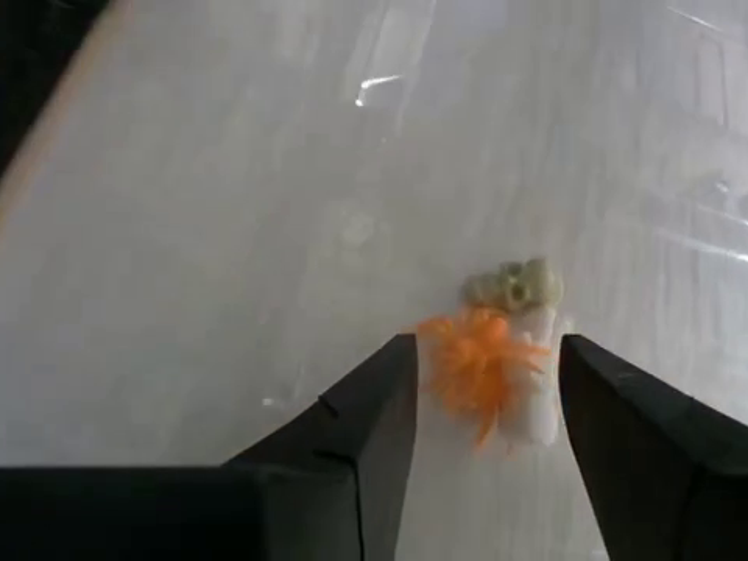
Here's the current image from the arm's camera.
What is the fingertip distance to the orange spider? 17 mm
